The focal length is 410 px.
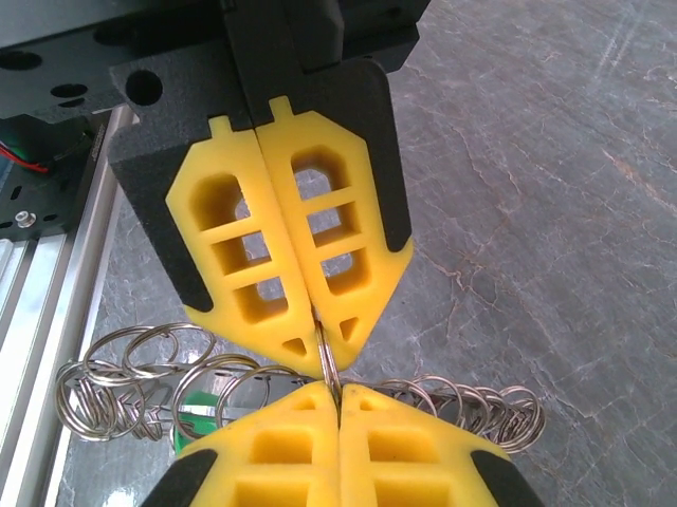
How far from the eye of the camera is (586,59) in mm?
391

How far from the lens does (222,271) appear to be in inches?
3.42

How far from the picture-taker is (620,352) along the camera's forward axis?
233 millimetres

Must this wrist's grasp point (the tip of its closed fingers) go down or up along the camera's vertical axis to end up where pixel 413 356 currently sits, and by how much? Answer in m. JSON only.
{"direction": "down", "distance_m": 0.027}

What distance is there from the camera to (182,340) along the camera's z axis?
261 millimetres

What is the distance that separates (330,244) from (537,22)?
0.471 meters

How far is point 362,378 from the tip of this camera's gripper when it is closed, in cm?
15.0

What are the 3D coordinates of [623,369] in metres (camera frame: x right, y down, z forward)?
(0.156, 0.066, 0.227)

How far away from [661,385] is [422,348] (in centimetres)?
12.8

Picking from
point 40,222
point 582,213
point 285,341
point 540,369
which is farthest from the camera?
point 40,222

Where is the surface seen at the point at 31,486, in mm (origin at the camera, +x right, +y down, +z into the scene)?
(-169, 129, 224)

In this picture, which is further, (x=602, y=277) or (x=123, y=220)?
(x=123, y=220)

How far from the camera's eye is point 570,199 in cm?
29.8

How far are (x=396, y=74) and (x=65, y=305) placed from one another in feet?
1.128

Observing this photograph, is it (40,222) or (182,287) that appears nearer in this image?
(182,287)

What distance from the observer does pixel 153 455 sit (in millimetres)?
223

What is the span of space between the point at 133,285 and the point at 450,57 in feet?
1.172

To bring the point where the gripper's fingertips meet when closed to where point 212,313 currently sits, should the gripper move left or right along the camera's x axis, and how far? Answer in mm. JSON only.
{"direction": "left", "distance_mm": 29}

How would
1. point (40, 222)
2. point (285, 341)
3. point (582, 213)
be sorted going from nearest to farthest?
point (285, 341) < point (582, 213) < point (40, 222)

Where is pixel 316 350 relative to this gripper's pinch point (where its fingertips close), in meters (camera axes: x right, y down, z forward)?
(-0.007, -0.011, 0.005)

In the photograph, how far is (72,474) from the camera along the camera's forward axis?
0.726 ft

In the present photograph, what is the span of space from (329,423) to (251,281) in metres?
0.034

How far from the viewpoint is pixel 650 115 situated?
340 mm

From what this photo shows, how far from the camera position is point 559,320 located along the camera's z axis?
0.809 feet

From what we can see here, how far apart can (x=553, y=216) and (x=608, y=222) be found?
3.6 centimetres

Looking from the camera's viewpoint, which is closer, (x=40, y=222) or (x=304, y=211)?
(x=304, y=211)

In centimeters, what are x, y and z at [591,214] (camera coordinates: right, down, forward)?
(17.5, -2.5, 28.8)
